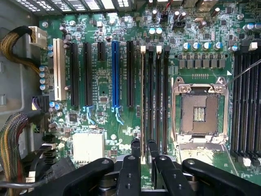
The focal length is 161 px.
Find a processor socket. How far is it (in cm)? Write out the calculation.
Position in the image: (199, 110)
Edge pixels: (199, 143), (200, 84)
Span in pixels = √((200 − 199)² + (143 − 84)²) = 59 px
True span ≈ 8.2 cm
Distance from the camera = focal length × true span / span in pixels = 161 × 8.2 / 59 = 22.4 cm
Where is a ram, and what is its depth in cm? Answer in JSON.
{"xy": [142, 102], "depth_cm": 22.6}
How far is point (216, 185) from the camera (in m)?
0.08
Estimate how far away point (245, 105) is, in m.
0.21
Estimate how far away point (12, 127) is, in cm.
16.4
